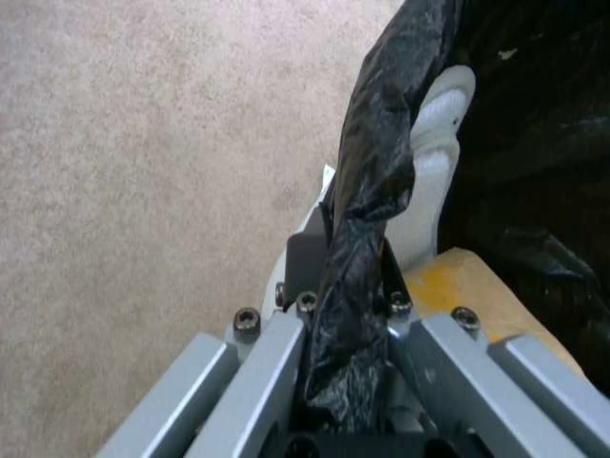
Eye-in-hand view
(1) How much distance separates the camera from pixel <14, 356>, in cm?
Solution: 31.8 cm
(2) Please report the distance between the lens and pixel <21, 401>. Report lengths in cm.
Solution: 30.9 cm
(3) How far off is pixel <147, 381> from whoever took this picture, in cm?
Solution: 34.4 cm
